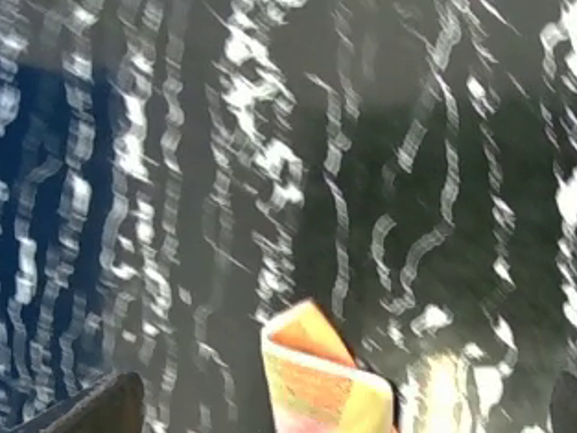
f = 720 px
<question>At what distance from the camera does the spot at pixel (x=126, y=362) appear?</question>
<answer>About 52.7 cm.</answer>
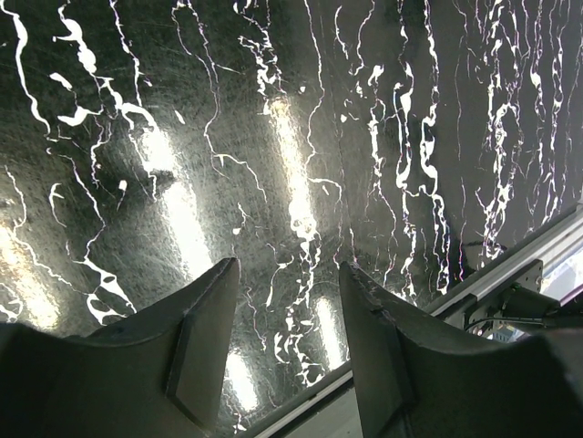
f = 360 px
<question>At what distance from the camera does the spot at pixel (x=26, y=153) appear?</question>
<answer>About 20.3 cm.</answer>
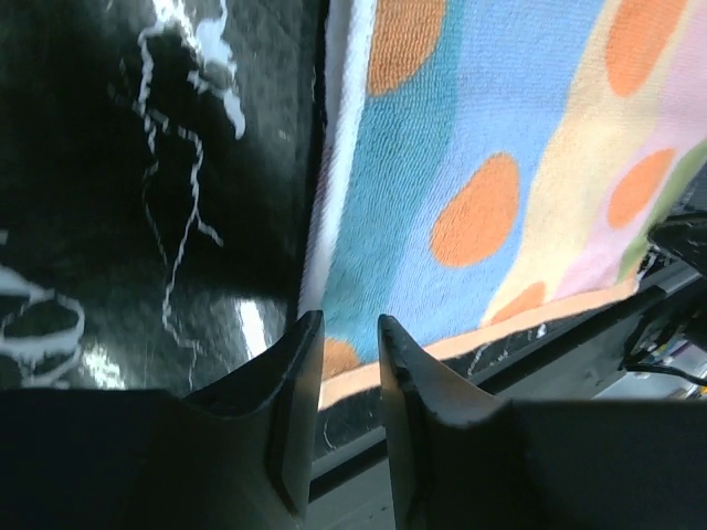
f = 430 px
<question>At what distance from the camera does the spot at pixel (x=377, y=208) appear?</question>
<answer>About 14.0 cm.</answer>
